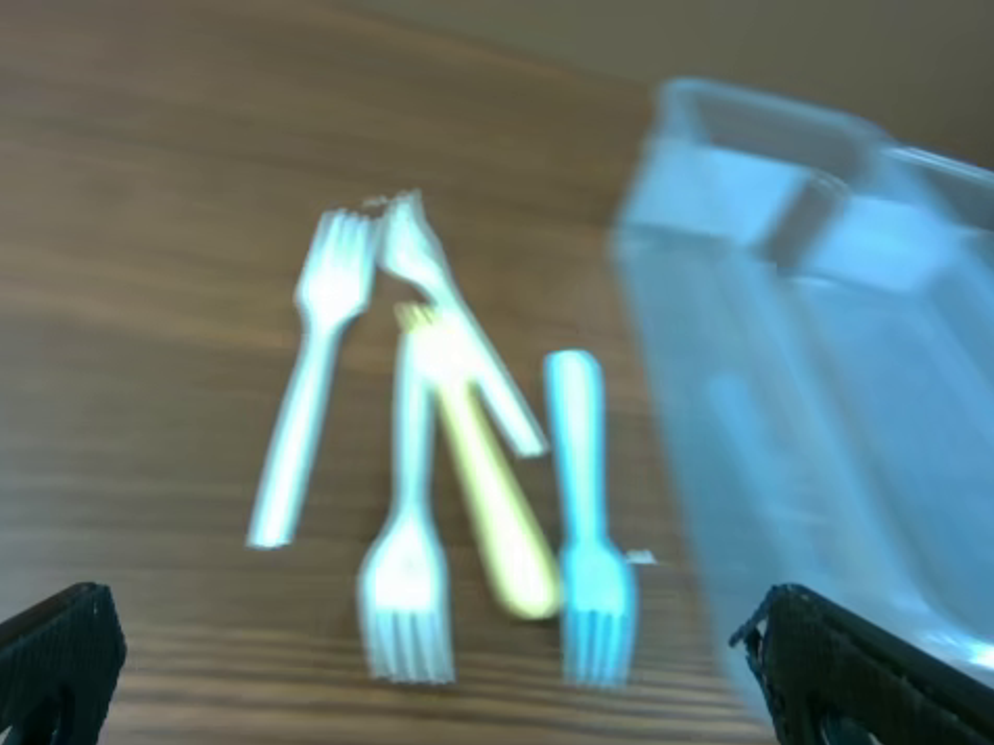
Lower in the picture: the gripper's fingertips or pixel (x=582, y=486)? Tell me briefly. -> The gripper's fingertips are lower in the picture.
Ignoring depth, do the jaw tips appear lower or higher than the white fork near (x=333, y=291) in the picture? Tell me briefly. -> The jaw tips are lower in the picture.
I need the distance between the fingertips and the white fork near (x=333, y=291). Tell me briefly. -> approx 24 cm
